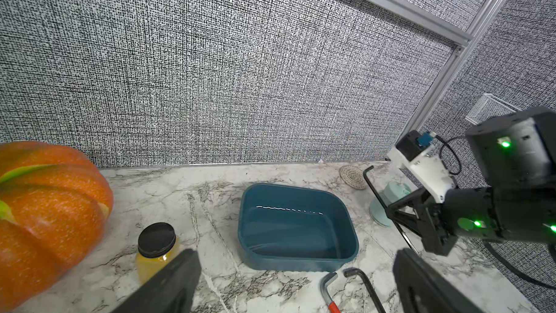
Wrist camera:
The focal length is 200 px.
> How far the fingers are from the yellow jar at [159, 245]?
261 millimetres.
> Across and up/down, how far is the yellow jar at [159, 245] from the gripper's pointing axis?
Left 176 millimetres, down 149 millimetres.
